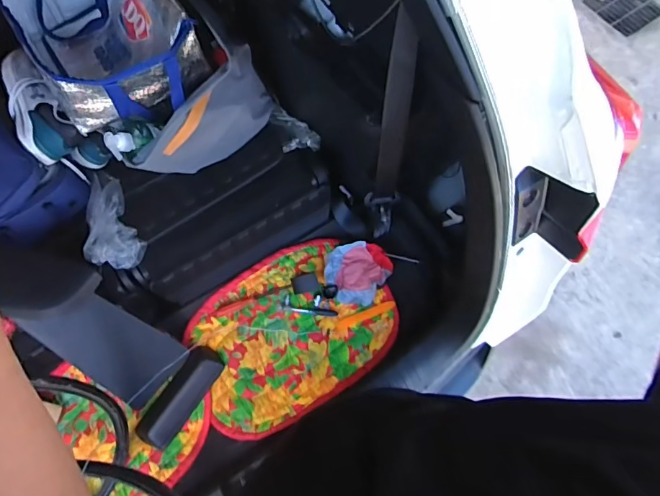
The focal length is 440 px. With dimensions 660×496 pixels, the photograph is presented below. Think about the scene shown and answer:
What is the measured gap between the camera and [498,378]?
5.860 feet

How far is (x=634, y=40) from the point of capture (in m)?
2.282

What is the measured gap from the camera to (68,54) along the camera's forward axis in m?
0.937

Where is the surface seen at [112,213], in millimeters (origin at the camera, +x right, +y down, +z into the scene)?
(-458, -72, 934)

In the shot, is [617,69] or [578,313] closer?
[578,313]

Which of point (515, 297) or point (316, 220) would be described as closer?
point (515, 297)

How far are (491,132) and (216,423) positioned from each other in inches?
33.03

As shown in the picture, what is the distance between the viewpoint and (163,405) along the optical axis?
3.272ft

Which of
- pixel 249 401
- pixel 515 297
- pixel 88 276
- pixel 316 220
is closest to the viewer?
pixel 88 276

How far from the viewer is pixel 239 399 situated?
1012 millimetres

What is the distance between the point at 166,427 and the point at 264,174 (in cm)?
60.1

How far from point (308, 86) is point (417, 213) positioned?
41.8 cm

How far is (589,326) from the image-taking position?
191.5cm

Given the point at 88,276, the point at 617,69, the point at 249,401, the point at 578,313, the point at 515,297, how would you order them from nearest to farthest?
the point at 88,276, the point at 515,297, the point at 249,401, the point at 578,313, the point at 617,69

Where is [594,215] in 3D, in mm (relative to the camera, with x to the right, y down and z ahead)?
(359, -43, 602)

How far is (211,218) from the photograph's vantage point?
970 mm

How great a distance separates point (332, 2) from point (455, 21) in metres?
0.565

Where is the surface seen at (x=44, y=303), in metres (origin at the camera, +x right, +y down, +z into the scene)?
(-0.489, 0.094, 0.761)

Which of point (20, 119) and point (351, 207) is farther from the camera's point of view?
point (351, 207)

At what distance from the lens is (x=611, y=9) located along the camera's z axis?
229.5 centimetres

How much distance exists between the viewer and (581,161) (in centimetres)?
54.5

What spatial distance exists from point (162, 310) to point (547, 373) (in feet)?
5.115

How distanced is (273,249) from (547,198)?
663 mm
